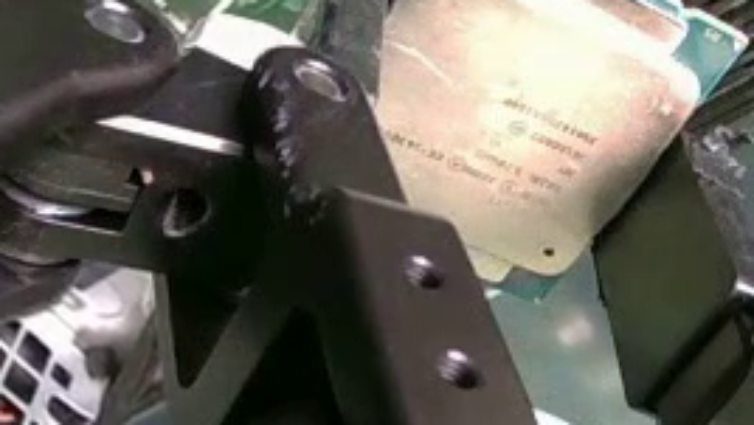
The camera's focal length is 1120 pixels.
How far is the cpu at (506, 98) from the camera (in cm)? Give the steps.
True size ≈ 4.0 cm
Edge pixels: (383, 32), (646, 173)
Size in the image = √((646 − 383)² + (173 − 32)²) = 298 px
Distance = focal length × true size ÷ size in the image = 1120 × 4.0 ÷ 298 = 15.0 cm
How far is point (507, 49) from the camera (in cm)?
14.2
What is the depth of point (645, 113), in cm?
14.5
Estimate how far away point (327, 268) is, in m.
0.089
